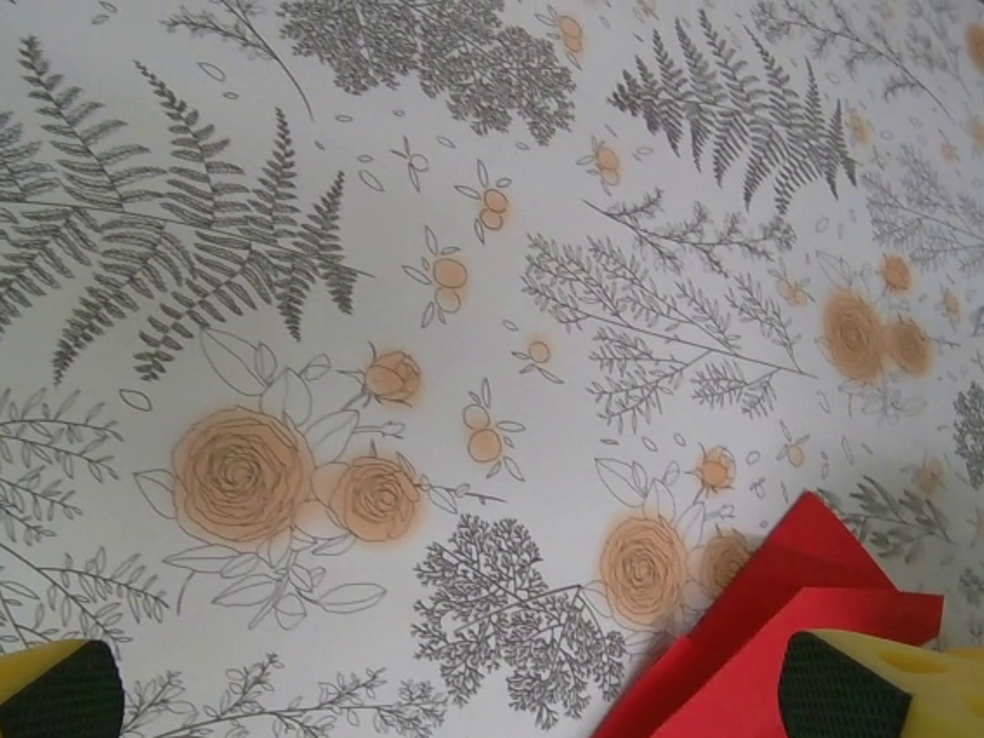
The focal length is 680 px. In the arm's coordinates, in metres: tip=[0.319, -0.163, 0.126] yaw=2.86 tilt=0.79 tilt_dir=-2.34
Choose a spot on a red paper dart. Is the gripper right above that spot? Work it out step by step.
Red paper dart: at (707, 712)
Where the gripper would land: (277, 621)
Offset right in the picture ≈ 0.151 m
Offset up in the picture ≈ -0.035 m
Picture right, in the arm's axes = (cos(yaw), sin(yaw)) = (cos(2.86), sin(2.86)) = (-0.961, 0.278)
Picture up, in the arm's axes = (-sin(yaw), cos(yaw)) = (-0.278, -0.961)
Move = offset right · picture right + offset up · picture up = 0.151 · (-0.961, 0.278) + (-0.035) · (-0.278, -0.961) = (-0.135, 0.076) m
Target = tip + move = (0.319, -0.163) + (-0.135, 0.076) = (0.184, -0.087) m
Distance to move = √((-0.135)² + 0.076²) = 0.155 m
Lined up (within 0.02 m)? 0.155 ≥ 0.02, so no
